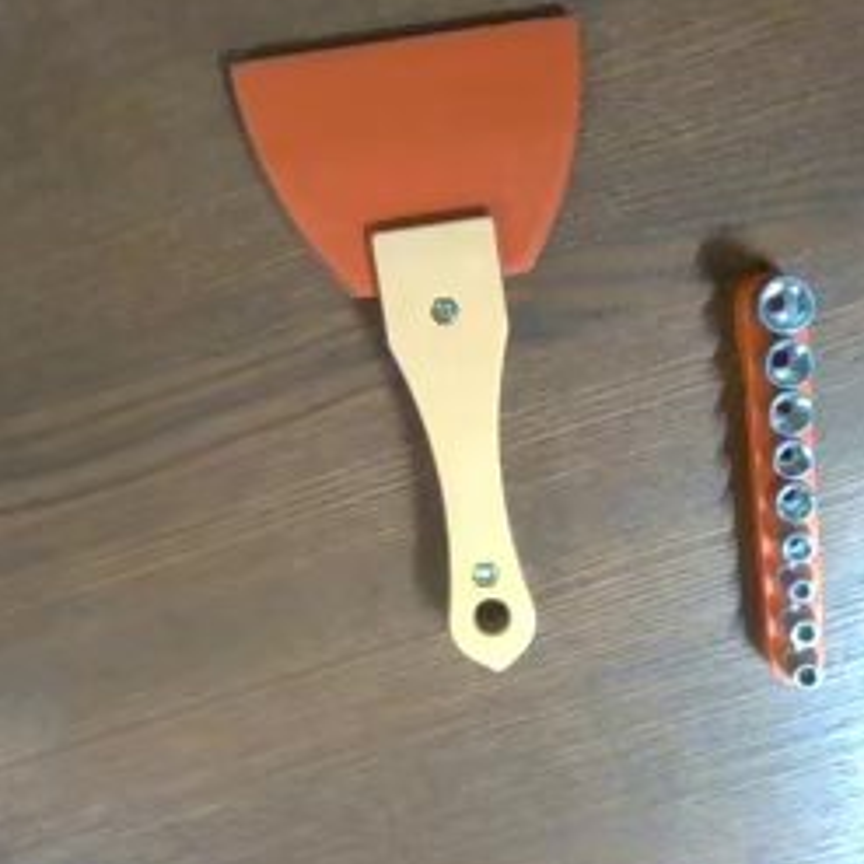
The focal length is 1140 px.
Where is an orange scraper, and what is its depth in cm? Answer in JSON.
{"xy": [414, 124], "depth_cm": 32.0}
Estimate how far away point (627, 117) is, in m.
0.330
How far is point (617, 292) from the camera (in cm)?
33.4
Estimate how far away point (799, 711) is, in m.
0.346
